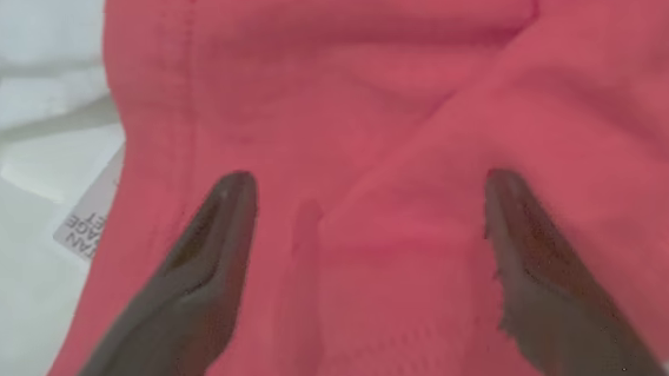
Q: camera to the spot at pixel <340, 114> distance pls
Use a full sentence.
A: Judging by eye, the spot at pixel <340, 114> is 12.4 cm from the camera.
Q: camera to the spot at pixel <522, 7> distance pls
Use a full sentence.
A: Judging by eye, the spot at pixel <522, 7> is 11.4 cm from the camera.
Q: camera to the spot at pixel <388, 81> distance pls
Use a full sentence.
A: Judging by eye, the spot at pixel <388, 81> is 12.2 cm from the camera.
